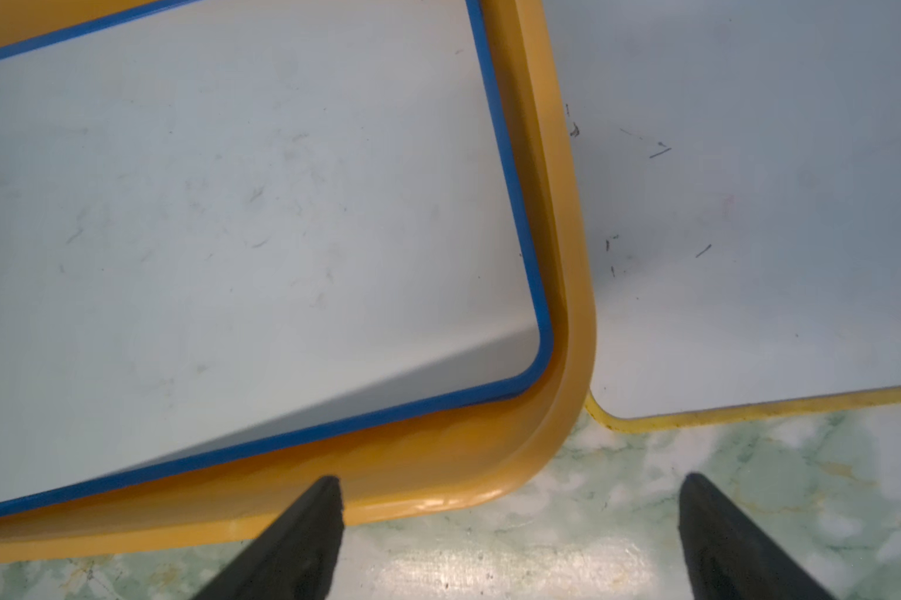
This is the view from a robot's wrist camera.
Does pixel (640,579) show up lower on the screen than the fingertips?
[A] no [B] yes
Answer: [B]
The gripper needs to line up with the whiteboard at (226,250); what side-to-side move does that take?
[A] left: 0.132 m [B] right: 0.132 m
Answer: [A]
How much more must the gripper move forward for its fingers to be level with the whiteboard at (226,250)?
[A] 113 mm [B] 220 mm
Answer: [A]
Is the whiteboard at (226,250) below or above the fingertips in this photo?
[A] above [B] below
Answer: [A]
